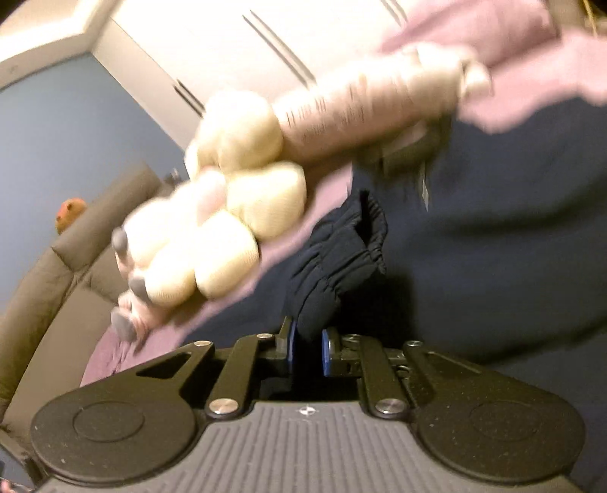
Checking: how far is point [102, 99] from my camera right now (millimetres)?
1577 millimetres
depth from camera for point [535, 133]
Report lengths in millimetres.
203 millimetres
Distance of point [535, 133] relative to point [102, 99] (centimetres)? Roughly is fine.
263 centimetres
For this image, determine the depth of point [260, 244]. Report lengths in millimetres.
572 millimetres
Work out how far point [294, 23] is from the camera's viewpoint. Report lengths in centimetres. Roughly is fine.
138 centimetres
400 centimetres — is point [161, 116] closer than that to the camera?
Yes
